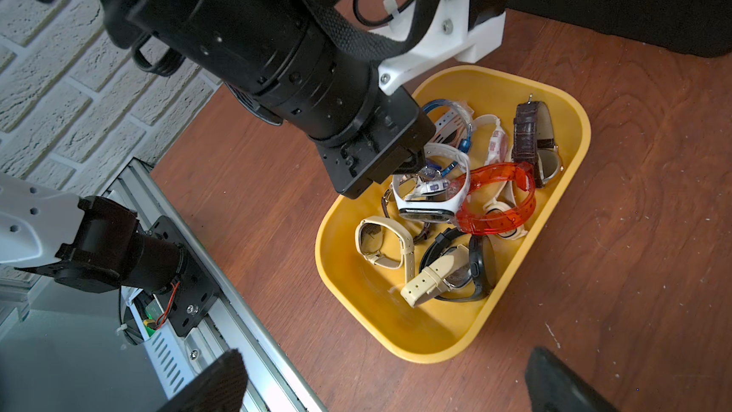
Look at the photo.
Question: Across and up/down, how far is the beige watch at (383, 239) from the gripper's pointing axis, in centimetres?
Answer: To center the beige watch at (383, 239) on the tool axis, the gripper moves 0.9 cm to the left and 8.7 cm down.

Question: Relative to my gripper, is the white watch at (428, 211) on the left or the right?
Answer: Going by the photo, right.

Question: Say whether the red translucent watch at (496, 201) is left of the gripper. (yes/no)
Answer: no

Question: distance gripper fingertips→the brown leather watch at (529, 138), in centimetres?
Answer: The fingertips are 21.6 cm from the brown leather watch at (529, 138).

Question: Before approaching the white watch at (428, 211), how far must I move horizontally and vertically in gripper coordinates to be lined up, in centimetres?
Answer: The in-plane displacement from the gripper axis to the white watch at (428, 211) amounts to 3.4 cm to the right and 3.6 cm down.

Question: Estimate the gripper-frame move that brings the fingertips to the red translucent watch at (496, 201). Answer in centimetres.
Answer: The fingertips will meet the red translucent watch at (496, 201) after a gripper-frame move of 9.5 cm to the right, 2.6 cm down and 17.1 cm forward.

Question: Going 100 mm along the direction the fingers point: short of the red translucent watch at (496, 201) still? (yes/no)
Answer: yes

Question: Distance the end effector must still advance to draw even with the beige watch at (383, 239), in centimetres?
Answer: Looks like 20.6 cm.

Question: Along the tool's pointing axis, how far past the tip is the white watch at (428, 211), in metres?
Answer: 0.173 m from the fingertips.

